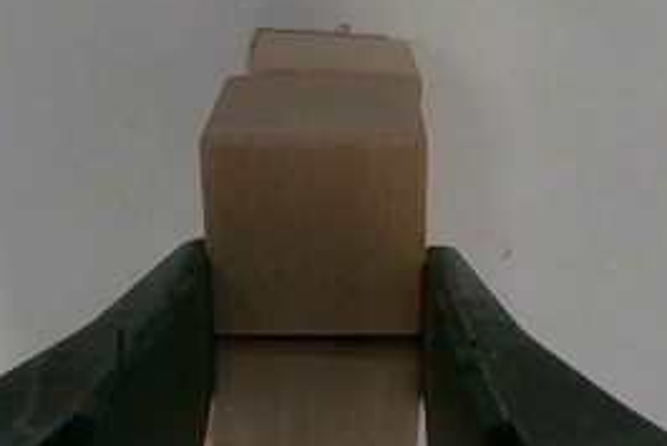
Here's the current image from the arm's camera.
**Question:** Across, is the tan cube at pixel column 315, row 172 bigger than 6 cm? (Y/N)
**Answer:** N

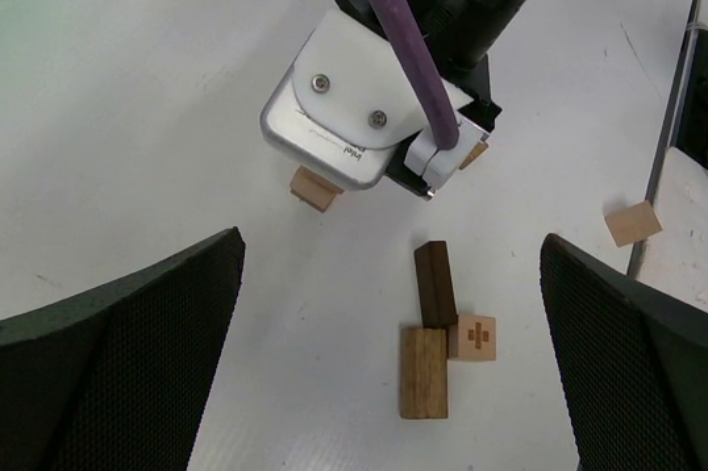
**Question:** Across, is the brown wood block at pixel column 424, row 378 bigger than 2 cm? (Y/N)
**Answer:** Y

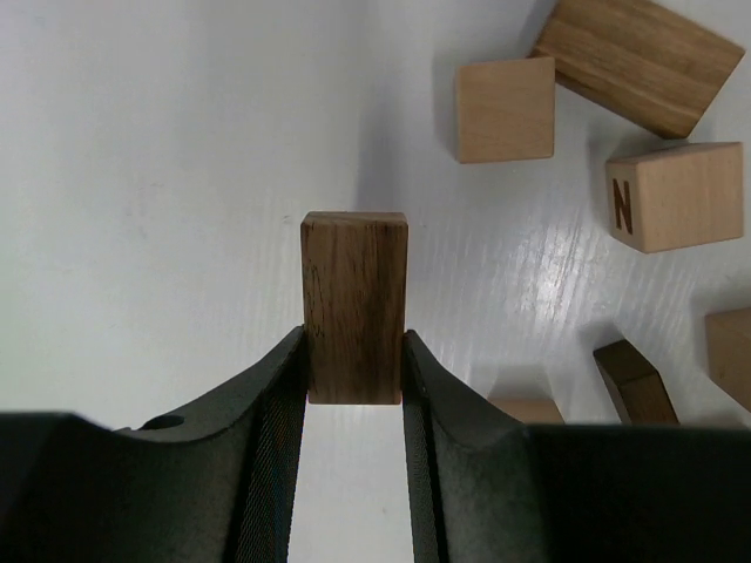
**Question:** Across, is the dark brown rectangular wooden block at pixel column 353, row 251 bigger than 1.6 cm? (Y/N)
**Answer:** Y

